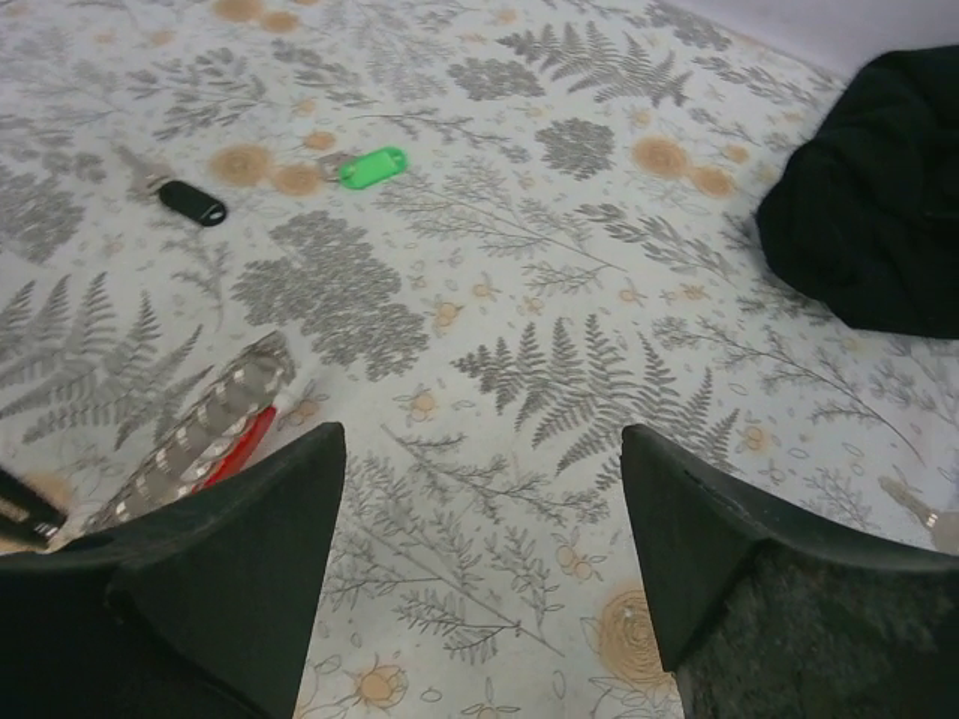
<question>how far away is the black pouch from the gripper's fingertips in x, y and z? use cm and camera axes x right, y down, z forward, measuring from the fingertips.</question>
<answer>23.2, -11.9, 19.3</answer>
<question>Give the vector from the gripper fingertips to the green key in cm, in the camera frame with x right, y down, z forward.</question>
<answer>-7.3, -15.0, 23.5</answer>
